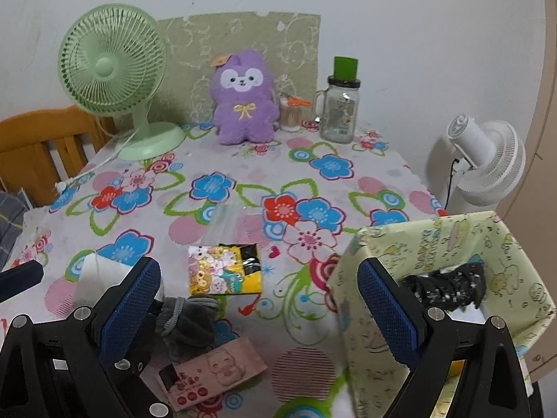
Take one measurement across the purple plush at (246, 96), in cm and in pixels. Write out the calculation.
Actual size ~ 12.2 cm
Endpoints: (214, 100), (271, 94)
Size in pixels = sqrt((271 - 214)**2 + (100 - 94)**2) = 57 px
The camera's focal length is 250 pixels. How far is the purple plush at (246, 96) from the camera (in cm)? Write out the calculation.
Distance = focal length * actual size / size in pixels = 250 * 12.2 / 57 = 53.5 cm
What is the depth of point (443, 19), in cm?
45.2
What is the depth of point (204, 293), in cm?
23.6
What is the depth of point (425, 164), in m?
0.741
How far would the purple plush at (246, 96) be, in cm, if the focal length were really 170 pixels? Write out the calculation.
Distance = focal length * actual size / size in pixels = 170 * 12.2 / 57 = 36.4 cm
